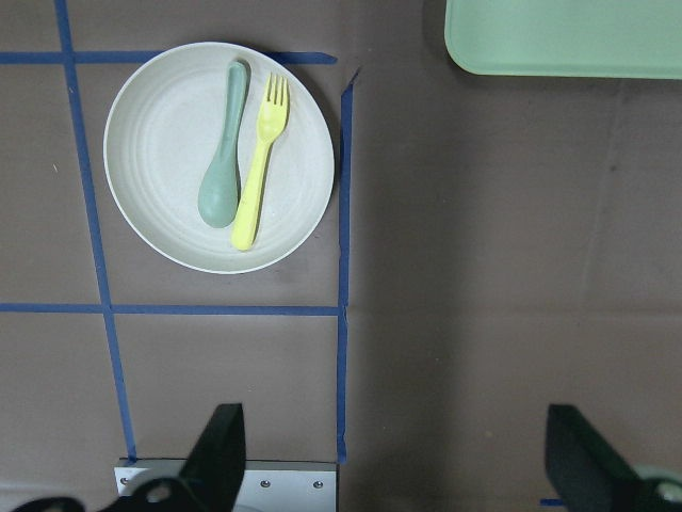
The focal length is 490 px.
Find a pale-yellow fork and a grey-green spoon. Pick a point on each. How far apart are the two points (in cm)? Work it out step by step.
Pale-yellow fork: pixel (260, 160), depth ≈ 44.7 cm
Grey-green spoon: pixel (221, 160), depth ≈ 45.5 cm
Difference across the image ≈ 3.8 cm
Depth difference = 45.5 - 44.7 = 0.8 cm
Total distance = √(difference across the image² + depth difference²) = √(3.8² + 0.8²) = 3.9 cm
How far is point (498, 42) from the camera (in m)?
0.421
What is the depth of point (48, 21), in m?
0.423
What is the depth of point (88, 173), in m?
0.465
